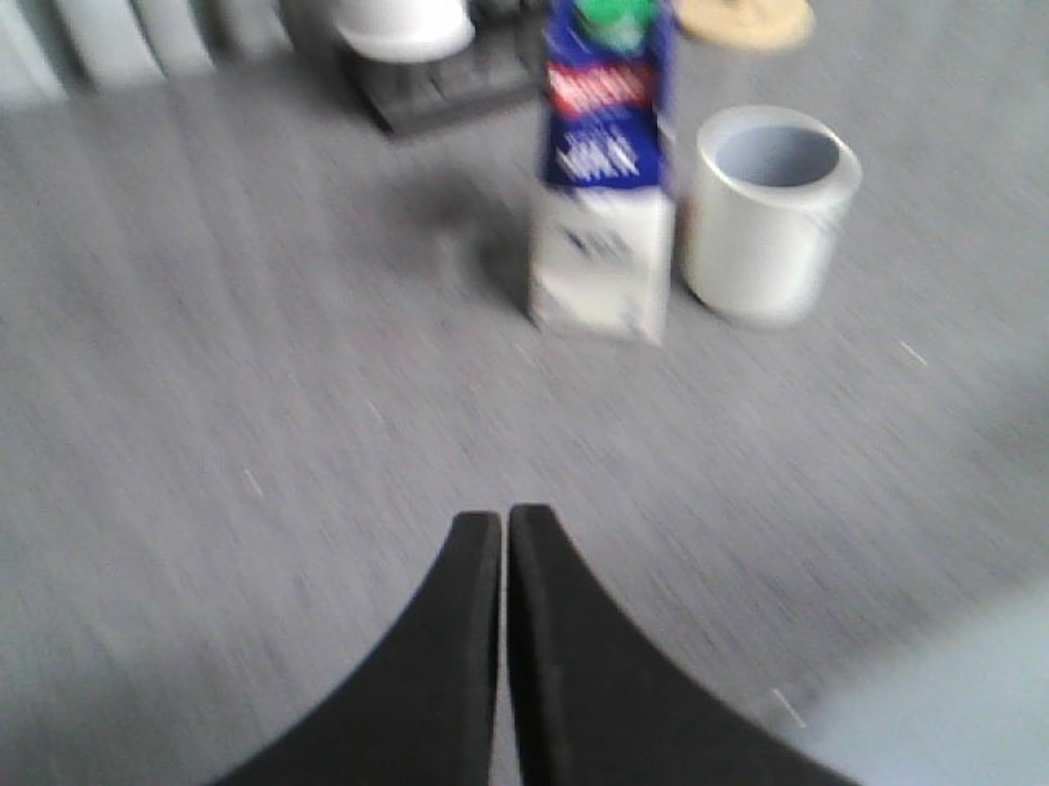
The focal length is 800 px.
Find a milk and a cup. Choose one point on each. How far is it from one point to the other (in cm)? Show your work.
Milk: at (605, 180), depth ≈ 41.2 cm
Cup: at (767, 213), depth ≈ 43.8 cm
Offset across the image ≈ 9.1 cm
Depth offset = 43.8 − 41.2 = 2.6 cm
Total distance = √(offset across the image² + depth offset²) = √(9.1² + 2.6²) = 9.5 cm
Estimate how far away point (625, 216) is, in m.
0.425
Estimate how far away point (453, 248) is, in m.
0.559
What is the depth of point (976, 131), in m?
0.600
